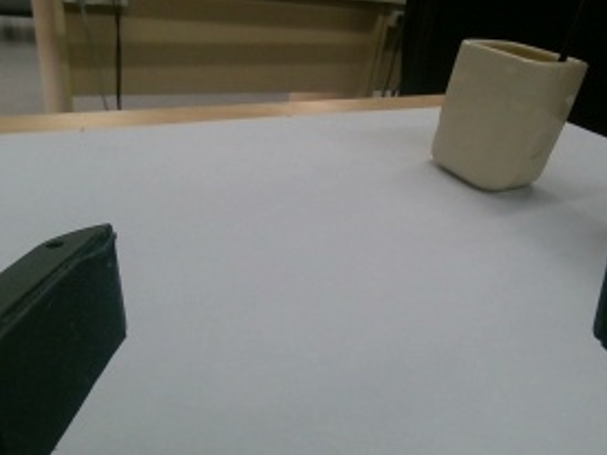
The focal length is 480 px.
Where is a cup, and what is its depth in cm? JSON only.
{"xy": [513, 91], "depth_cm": 35.6}
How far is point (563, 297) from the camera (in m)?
0.284
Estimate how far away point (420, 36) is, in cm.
154.4
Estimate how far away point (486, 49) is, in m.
0.364
